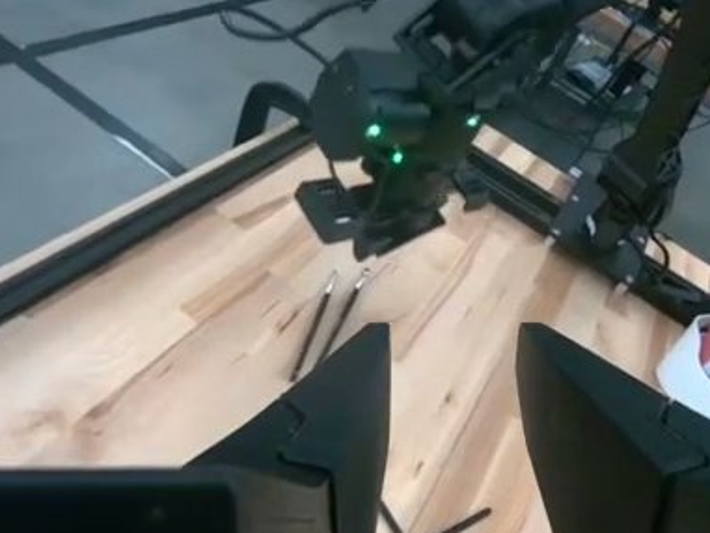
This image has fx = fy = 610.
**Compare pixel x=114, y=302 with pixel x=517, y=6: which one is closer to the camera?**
pixel x=517, y=6

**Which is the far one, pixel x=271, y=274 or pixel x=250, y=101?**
pixel x=250, y=101

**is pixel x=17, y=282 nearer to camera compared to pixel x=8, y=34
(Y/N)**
Y

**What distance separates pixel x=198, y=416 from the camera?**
18.0 in

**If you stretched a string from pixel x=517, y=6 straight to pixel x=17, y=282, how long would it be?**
16.2 in

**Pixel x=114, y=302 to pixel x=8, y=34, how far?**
80.8 in

